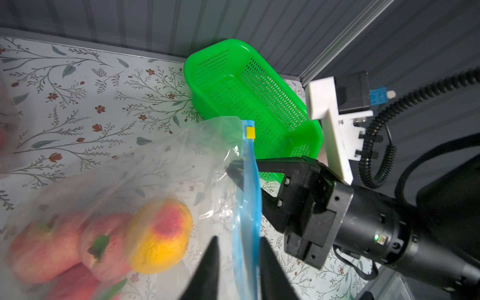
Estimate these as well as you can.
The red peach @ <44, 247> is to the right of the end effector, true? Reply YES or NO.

NO.

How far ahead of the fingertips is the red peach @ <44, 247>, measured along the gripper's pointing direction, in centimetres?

6.5 centimetres.

